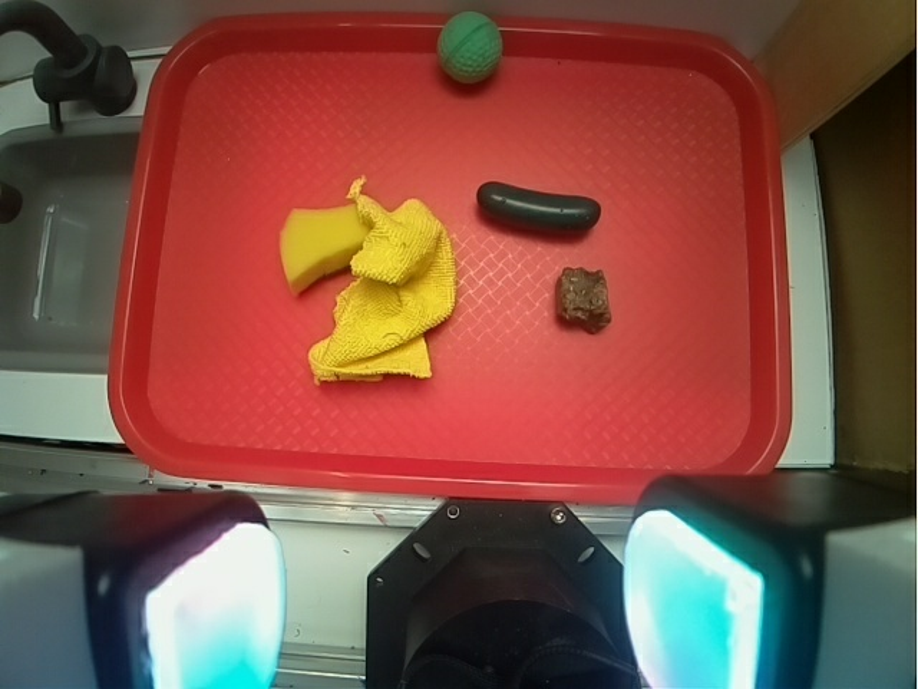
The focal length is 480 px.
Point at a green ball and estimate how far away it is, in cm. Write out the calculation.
Position in the image: (472, 46)
Edge pixels: (438, 48), (502, 48)
Size in pixels = 502 − 438 = 64 px
True size ≈ 4.0 cm
Distance from the camera = focal length × true size ÷ size in pixels = 480 × 4.0 ÷ 64 = 30.0 cm
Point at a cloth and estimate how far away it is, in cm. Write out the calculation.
Position in the image: (389, 293)
Edge pixels: (369, 379), (414, 199)
Size in pixels = √((414 − 369)² + (379 − 199)²) = 186 px
True size ≈ 10.4 cm
Distance from the camera = focal length × true size ÷ size in pixels = 480 × 10.4 ÷ 186 = 26.8 cm
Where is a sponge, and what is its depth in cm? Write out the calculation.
Position in the image: (317, 249)
Edge pixels: (302, 208), (336, 271)
Size in pixels = √((336 − 302)² + (271 − 208)²) = 72 px
True size ≈ 4.4 cm
Distance from the camera = focal length × true size ÷ size in pixels = 480 × 4.4 ÷ 72 = 29.3 cm
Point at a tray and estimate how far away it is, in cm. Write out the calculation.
Position in the image: (690, 389)
Edge pixels: (124, 242), (785, 270)
Size in pixels = √((785 − 124)² + (270 − 242)²) = 662 px
True size ≈ 41.3 cm
Distance from the camera = focal length × true size ÷ size in pixels = 480 × 41.3 ÷ 662 = 29.9 cm
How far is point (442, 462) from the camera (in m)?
0.283
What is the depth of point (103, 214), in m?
0.309
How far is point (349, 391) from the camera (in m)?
0.290
